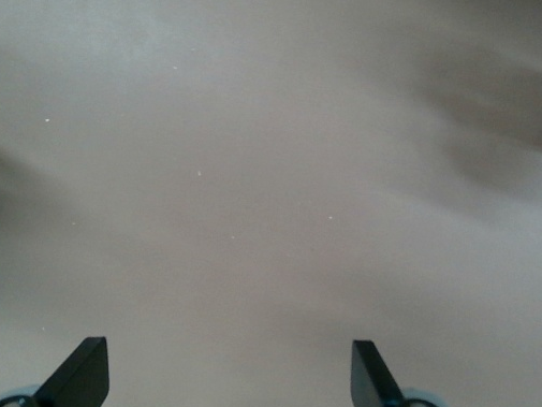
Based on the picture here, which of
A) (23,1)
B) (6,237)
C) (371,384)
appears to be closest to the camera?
(371,384)

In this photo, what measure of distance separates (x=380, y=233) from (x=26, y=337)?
545mm

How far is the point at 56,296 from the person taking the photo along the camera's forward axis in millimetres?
601

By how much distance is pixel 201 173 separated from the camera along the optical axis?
1.874 ft

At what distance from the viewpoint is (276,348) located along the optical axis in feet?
2.012

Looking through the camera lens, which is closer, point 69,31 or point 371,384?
point 371,384

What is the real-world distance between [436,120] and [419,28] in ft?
0.400

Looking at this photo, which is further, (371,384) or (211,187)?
(211,187)

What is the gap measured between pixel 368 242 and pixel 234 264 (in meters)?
0.192

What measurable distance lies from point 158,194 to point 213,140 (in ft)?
0.356

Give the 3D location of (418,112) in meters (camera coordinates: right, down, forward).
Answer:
(0.196, -0.122, 0.557)

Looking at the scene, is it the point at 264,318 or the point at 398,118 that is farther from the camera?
the point at 264,318

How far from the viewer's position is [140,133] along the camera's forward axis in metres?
0.562

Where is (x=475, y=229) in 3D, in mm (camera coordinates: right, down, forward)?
(286, 36, 584)

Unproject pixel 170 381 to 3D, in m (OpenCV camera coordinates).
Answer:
(-0.153, 0.269, 0.623)

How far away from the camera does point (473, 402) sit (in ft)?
2.055

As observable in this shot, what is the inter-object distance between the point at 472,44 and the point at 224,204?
39.1 centimetres

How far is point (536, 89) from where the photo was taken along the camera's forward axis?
0.552 metres

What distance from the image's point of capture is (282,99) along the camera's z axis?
1.820 feet

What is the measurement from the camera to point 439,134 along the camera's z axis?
1.845ft

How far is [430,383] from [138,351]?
0.437 metres

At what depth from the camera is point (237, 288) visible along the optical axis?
23.56 inches

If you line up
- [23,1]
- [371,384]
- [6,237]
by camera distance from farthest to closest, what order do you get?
[6,237] > [23,1] > [371,384]
